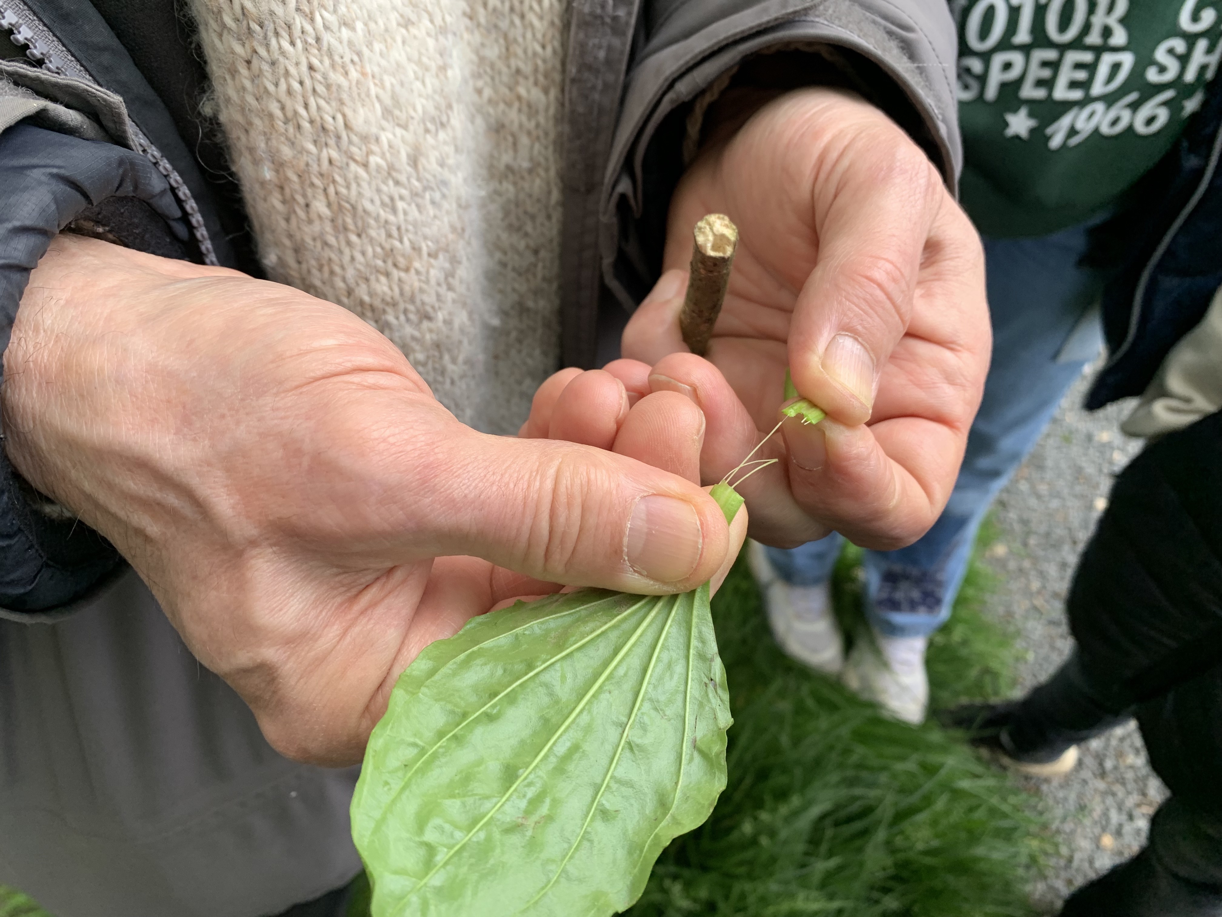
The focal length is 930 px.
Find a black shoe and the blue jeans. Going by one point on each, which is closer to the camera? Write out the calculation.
Black shoe: at (999, 740), depth ~ 137.8 cm
Blue jeans: at (999, 429), depth ~ 115.2 cm
Compare the depths: 115.2 < 137.8
Closer: blue jeans
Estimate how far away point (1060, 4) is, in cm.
85.2
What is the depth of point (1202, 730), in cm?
86.8
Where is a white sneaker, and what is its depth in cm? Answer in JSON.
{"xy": [799, 616], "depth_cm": 143.9}
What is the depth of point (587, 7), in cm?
73.2
